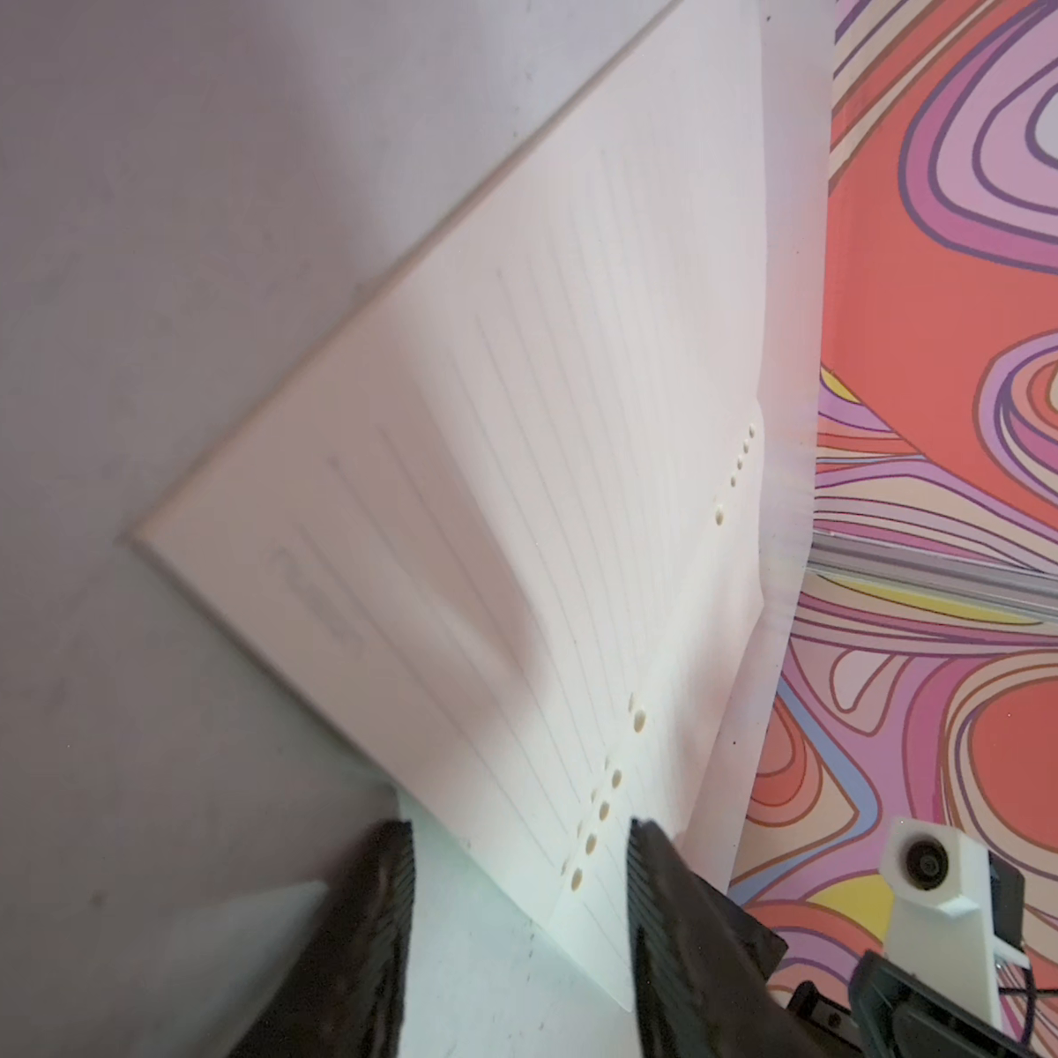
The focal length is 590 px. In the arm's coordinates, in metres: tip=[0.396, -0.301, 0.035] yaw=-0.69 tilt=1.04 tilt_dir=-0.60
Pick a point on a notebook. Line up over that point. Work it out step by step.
Notebook: pixel (466, 531)
Going straight down, the gripper lands at: (440, 815)
Error right in the image ≈ 0.012 m
Error up in the image ≈ 0.045 m
Image right, in the arm's axes = (cos(yaw), sin(yaw)) = (cos(-0.69), sin(-0.69)) = (0.771, -0.637)
Image up, in the arm's axes = (-sin(yaw), cos(yaw)) = (0.637, 0.771)
Move = error right · image right + error up · image up = 0.012 · (0.771, -0.637) + 0.045 · (0.637, 0.771) = (0.038, 0.027) m
New position = tip + move = (0.396, -0.301) + (0.038, 0.027) = (0.434, -0.274) m
Length of the move = √(0.038² + 0.027²) = 0.047 m
Lined up before the move (within 0.02 m)? 0.047 ≥ 0.02, so no
